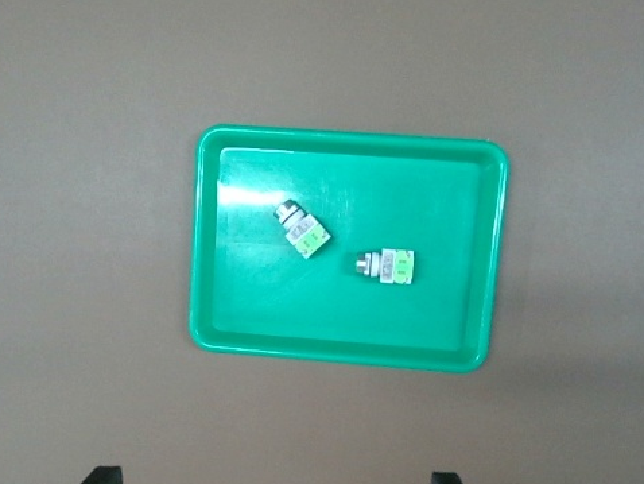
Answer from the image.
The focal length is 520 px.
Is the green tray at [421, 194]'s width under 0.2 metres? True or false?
false
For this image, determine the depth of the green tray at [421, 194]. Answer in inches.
23.0 inches
